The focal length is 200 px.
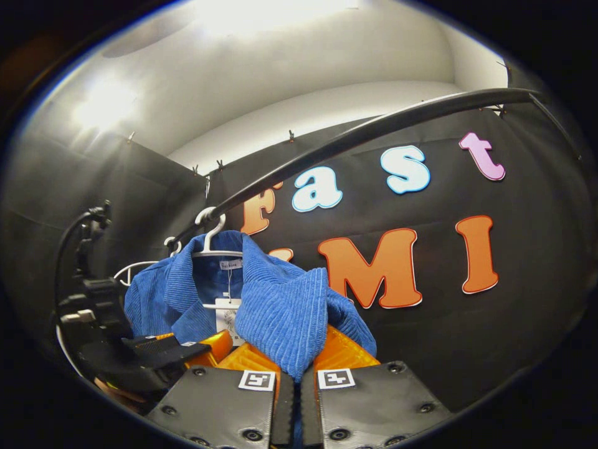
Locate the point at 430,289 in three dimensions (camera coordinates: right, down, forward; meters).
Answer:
(0.447, 0.243, 0.533)

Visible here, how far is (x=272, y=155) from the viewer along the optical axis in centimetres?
113.3

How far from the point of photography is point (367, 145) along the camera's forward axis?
84.7 cm

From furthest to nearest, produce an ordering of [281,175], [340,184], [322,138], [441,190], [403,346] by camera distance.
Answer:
[322,138] > [340,184] > [441,190] > [403,346] > [281,175]

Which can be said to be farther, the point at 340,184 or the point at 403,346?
the point at 340,184

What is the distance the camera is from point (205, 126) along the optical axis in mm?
2151

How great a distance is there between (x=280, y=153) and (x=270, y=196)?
0.322 meters

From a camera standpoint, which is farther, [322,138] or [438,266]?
[322,138]

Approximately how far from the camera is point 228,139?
1.984m

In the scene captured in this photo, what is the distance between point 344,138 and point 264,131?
1886 mm

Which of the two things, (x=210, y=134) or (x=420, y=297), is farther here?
(x=210, y=134)

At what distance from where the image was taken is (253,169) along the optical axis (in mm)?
1168

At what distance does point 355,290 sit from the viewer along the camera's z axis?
663mm

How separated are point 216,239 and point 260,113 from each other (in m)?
2.219

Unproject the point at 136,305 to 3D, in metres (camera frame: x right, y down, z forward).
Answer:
(-0.314, 0.176, 0.257)

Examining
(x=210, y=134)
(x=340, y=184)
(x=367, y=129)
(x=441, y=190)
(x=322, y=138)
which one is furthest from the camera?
(x=210, y=134)

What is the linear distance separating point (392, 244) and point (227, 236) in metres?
0.565

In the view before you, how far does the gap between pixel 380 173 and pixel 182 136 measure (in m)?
2.741

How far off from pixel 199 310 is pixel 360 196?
723mm

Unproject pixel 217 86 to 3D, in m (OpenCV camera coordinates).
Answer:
(-0.883, -1.740, 1.551)

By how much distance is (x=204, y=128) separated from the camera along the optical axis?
85.30 inches

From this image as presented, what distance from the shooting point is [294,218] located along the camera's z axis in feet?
2.956

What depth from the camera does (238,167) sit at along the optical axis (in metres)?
1.260
